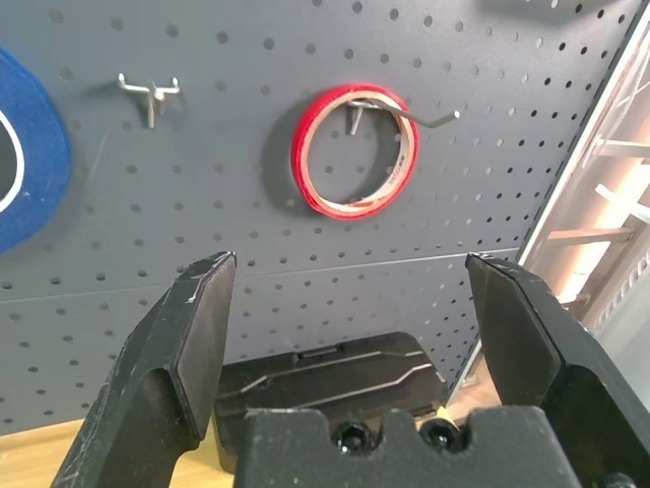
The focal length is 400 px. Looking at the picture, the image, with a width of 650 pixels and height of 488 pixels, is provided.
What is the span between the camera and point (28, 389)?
0.282 metres

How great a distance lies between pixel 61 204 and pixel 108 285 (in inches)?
2.47

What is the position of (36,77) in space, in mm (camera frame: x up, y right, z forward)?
(80, -136, 192)

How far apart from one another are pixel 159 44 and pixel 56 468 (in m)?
0.291

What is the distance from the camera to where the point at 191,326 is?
0.086 m

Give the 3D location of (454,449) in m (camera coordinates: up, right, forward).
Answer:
(-0.030, 0.020, 0.058)

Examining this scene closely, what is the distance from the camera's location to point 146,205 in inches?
9.66

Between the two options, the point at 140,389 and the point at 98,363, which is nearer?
the point at 140,389

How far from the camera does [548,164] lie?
0.362m

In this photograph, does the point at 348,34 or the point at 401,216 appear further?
the point at 401,216

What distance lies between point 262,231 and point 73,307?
133 mm

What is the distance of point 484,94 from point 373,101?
0.327ft

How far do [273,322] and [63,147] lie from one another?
0.651 feet

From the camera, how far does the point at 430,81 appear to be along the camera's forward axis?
272 millimetres

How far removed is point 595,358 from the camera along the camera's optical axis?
77 millimetres

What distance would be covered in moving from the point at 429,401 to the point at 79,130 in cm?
32.6

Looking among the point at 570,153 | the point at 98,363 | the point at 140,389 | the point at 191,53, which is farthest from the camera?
the point at 570,153

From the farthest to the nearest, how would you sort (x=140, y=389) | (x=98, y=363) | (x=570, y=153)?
(x=570, y=153), (x=98, y=363), (x=140, y=389)

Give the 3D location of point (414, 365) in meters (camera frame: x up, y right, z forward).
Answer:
(-0.113, 0.088, 0.372)

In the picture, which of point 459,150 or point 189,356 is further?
point 459,150

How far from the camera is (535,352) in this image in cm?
8.6

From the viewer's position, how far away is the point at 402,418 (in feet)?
0.198

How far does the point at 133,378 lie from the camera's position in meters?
0.073
